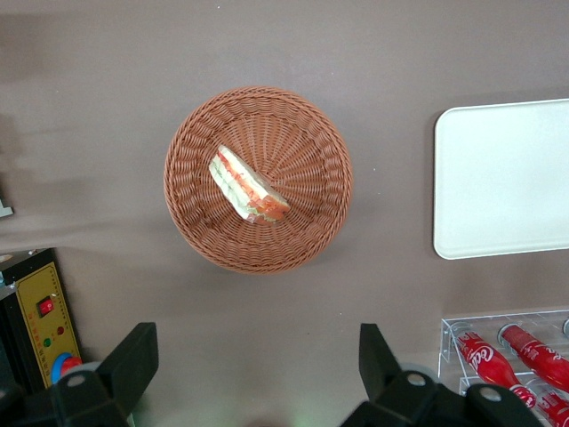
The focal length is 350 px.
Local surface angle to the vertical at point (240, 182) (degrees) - 39 degrees
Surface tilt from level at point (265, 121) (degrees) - 5 degrees
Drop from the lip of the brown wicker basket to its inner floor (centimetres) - 4.7 centimetres
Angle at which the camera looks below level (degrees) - 78 degrees
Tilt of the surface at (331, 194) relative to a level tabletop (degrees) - 58 degrees
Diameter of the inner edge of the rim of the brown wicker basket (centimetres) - 27.5 centimetres
